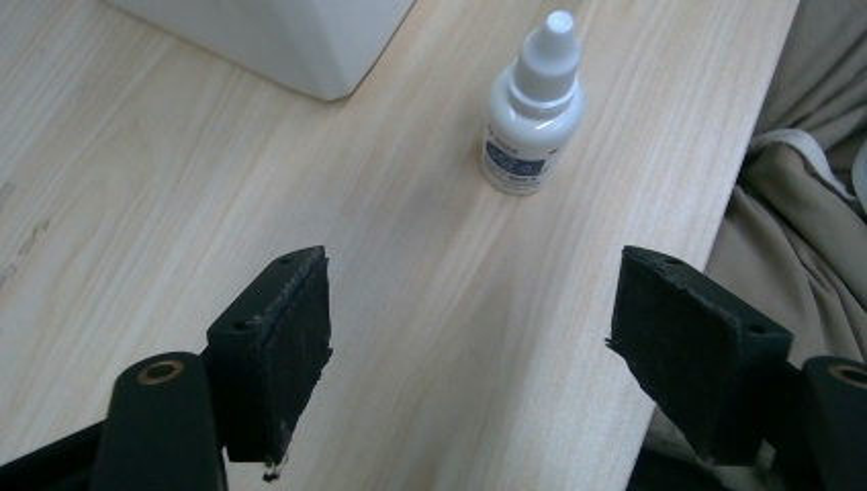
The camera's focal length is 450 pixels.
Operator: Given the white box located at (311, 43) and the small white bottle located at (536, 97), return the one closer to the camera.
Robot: the small white bottle
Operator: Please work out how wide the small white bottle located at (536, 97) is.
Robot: approximately 2.9 cm
